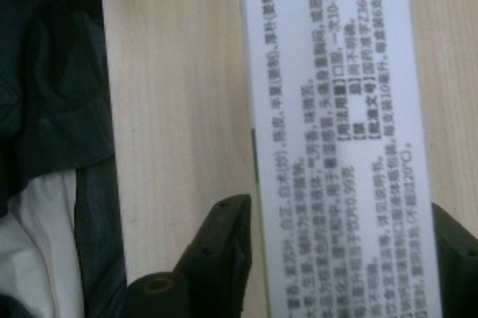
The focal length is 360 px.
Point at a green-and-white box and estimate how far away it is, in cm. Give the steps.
Pixel: (340, 198)
Edge pixels: (260, 204), (430, 190)
Size in the image = √((430 - 260)² + (204 - 190)²) = 171 px
Real size ≈ 2.3 cm
Depth = focal length · real size / size in the image = 360 · 2.3 / 171 = 4.8 cm
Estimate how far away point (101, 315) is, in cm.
23.7
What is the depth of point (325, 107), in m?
0.05
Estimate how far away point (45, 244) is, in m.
0.22
